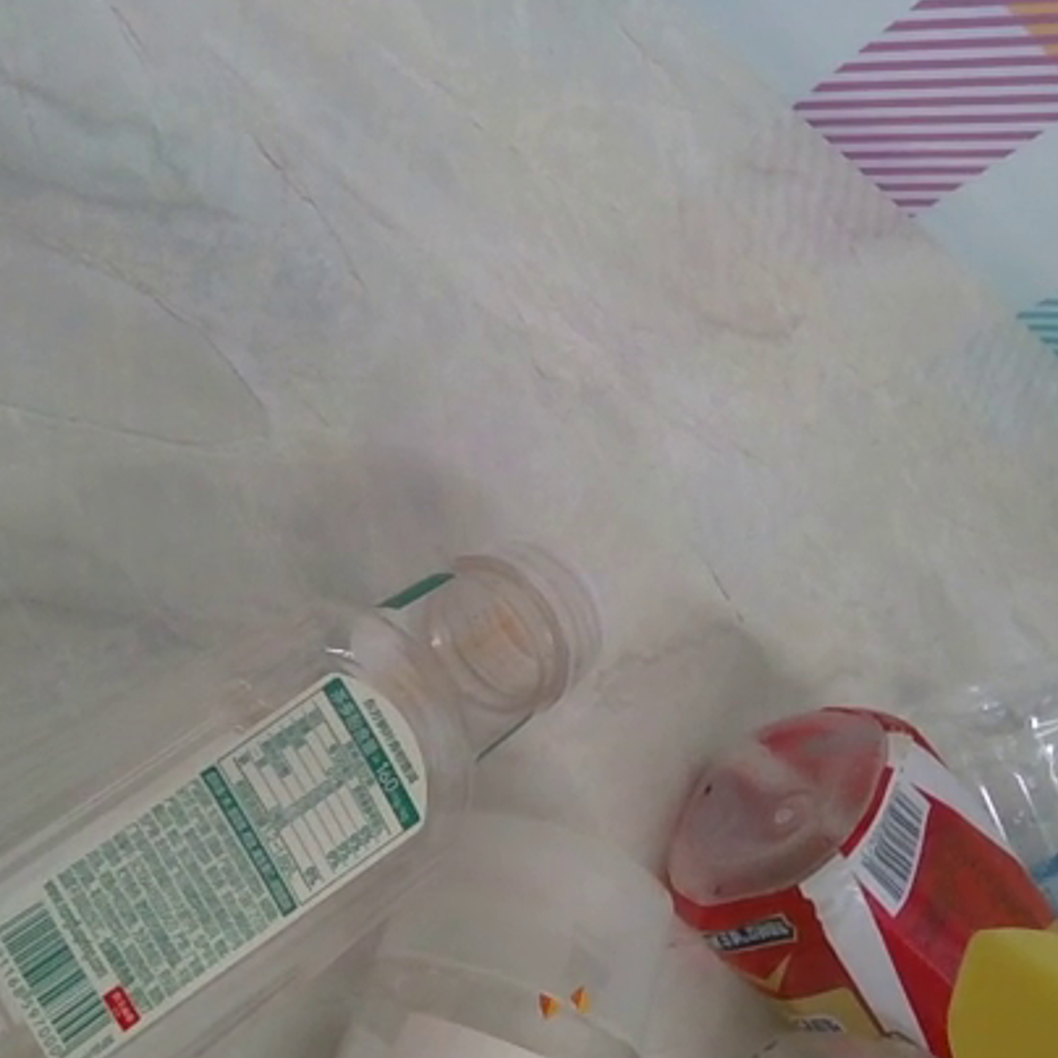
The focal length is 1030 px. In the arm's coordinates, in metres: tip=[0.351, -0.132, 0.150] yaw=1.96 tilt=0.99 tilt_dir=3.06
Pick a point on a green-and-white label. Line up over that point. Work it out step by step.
Green-and-white label: pixel (145, 907)
Spot straight below the gripper: (156, 999)
Offset right in the picture: about -0.003 m
Offset up in the picture: about 0.012 m
Picture right, in the arm's axes = (cos(yaw), sin(yaw)) = (cos(1.96), sin(1.96)) = (-0.379, 0.925)
Picture up, in the arm's axes = (-sin(yaw), cos(yaw)) = (-0.925, -0.379)
Move = offset right * picture right + offset up * picture up = -0.003 * (-0.379, 0.925) + 0.012 * (-0.925, -0.379) = (-0.010, -0.007) m
Goal = tip + move = (0.351, -0.132) + (-0.010, -0.007) = (0.341, -0.139) m
Distance to move = sqrt((-0.010)^2 + (-0.007)^2) = 0.012 m
Already lined up (within 0.02 m)? 0.012 < 0.02, so yes
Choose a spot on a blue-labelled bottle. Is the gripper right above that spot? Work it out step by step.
Blue-labelled bottle: pixel (1040, 739)
Spot straight below the gripper: (156, 999)
Offset right in the picture: about 0.276 m
Offset up in the picture: about 0.076 m
Picture right, in the arm's axes = (cos(yaw), sin(yaw)) = (cos(1.96), sin(1.96)) = (-0.379, 0.925)
Picture up, in the arm's axes = (-sin(yaw), cos(yaw)) = (-0.925, -0.379)
Move = offset right * picture right + offset up * picture up = 0.276 * (-0.379, 0.925) + 0.076 * (-0.925, -0.379) = (-0.175, 0.226) m
Goal = tip + move = (0.351, -0.132) + (-0.175, 0.226) = (0.176, 0.094) m
Distance to move = sqrt((-0.175)^2 + 0.226^2) = 0.286 m
Lined up (within 0.02 m)? 0.286 >= 0.02, so no
